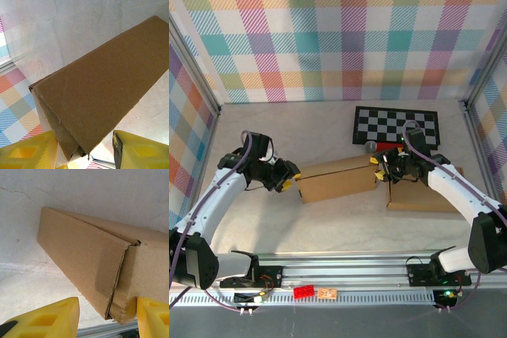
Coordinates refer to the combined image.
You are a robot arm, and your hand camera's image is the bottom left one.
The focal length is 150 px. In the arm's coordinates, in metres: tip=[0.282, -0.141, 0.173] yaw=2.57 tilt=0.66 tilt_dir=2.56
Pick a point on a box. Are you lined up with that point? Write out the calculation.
Box: at (158, 266)
Going straight down, the gripper lands at: (107, 304)
Gap right in the image ≈ 0.035 m
Gap up in the image ≈ 0.019 m
Image right, in the arm's axes = (cos(yaw), sin(yaw)) = (cos(2.57), sin(2.57)) = (-0.841, 0.541)
Image up, in the arm's axes = (-sin(yaw), cos(yaw)) = (-0.541, -0.841)
Move = gap right * image right + gap up * image up = 0.035 * (-0.841, 0.541) + 0.019 * (-0.541, -0.841) = (-0.040, 0.003) m
Target = tip + move = (0.282, -0.141) + (-0.040, 0.003) = (0.242, -0.138) m
Distance to move = sqrt((-0.040)^2 + 0.003^2) = 0.040 m
Lined up (within 0.02 m)? 0.040 >= 0.02, so no
